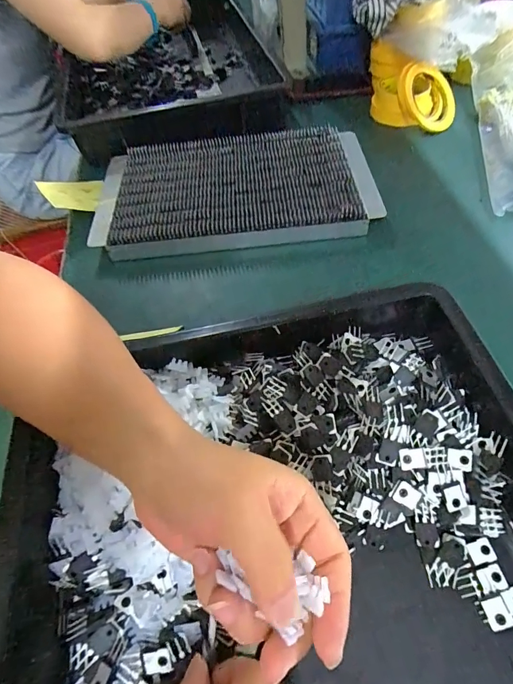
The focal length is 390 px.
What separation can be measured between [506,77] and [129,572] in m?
0.915

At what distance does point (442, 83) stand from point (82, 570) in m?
0.828

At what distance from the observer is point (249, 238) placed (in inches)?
19.66

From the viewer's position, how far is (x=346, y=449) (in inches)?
11.58

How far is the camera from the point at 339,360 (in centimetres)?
33.1

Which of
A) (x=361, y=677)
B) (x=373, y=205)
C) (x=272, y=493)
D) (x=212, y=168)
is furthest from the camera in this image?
(x=212, y=168)

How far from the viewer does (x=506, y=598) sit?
257mm

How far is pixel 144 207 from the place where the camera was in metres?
0.525

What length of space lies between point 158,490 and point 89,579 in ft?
0.445

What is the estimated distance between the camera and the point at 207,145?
0.599 meters

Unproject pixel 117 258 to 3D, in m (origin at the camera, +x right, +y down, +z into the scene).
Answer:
(-0.179, -0.109, 0.519)

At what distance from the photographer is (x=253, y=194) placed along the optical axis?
1.715ft

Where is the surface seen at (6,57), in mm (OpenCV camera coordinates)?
(-467, -534, 769)

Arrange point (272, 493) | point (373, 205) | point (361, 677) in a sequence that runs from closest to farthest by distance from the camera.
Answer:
point (272, 493), point (361, 677), point (373, 205)

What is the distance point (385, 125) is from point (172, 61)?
18.37 inches

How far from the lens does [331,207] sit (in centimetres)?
49.4

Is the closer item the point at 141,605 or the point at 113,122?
the point at 141,605

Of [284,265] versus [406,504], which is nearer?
[406,504]

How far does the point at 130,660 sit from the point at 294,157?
1.943 feet

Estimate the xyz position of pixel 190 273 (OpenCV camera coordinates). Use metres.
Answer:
(-0.081, -0.086, 0.495)

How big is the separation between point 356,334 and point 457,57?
59.6 centimetres

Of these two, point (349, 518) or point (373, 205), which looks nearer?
point (349, 518)

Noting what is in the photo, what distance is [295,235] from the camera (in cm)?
49.8
